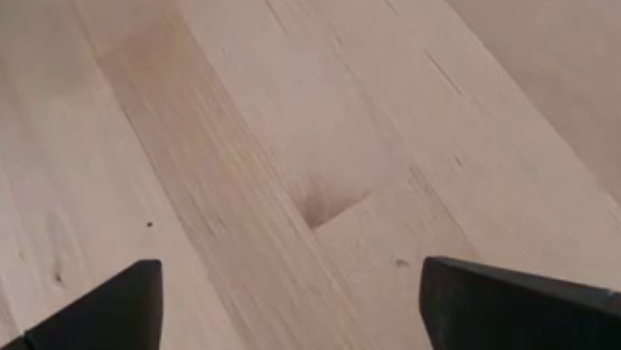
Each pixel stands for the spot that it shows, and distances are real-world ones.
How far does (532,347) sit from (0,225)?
0.888ft

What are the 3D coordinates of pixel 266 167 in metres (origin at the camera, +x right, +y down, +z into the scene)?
(-0.019, -0.003, 0.251)

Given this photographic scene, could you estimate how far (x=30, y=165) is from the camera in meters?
0.28

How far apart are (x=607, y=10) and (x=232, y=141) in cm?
15.0

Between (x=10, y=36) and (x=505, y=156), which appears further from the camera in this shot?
(x=10, y=36)

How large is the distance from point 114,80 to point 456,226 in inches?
6.67

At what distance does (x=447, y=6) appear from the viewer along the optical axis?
9.76 inches

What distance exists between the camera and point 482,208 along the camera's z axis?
8.90 inches

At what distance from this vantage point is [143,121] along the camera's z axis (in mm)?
272

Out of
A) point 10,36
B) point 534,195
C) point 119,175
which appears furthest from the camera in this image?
point 10,36

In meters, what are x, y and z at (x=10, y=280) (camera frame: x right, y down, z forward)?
(-0.142, 0.050, 0.272)

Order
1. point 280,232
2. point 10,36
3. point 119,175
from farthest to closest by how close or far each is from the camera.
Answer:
point 10,36, point 119,175, point 280,232

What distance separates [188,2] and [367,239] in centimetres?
14.0

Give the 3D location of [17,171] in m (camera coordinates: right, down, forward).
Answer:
(-0.145, -0.002, 0.285)

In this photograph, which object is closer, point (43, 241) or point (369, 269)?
point (369, 269)

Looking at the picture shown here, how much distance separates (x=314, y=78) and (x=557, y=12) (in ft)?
0.31

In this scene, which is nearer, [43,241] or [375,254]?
[375,254]

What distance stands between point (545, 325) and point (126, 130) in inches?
9.09

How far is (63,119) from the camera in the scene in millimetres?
284

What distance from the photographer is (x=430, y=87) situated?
242 millimetres

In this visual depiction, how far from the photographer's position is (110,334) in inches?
2.93

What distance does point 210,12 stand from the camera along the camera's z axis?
0.907ft

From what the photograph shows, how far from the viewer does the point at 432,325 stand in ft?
0.35
